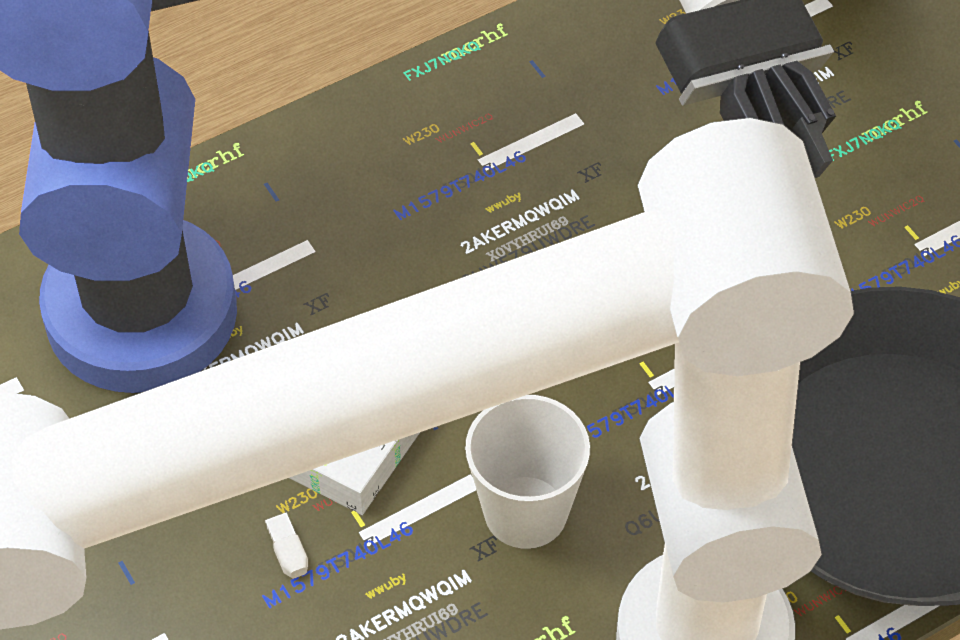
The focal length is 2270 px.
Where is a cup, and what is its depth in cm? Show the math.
Pixel: (527, 465)
Endpoints: (476, 487), (589, 453)
Apparent size = √((589 - 476)² + (487 - 453)²) = 118 px
Real size ≈ 7.3 cm
Distance = focal length × real size / apparent size = 2270 × 7.3 / 118 = 140.4 cm
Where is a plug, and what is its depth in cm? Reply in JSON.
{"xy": [287, 546], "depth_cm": 144.3}
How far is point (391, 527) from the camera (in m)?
1.468
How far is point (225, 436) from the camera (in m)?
1.087
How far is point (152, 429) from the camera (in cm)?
109.6
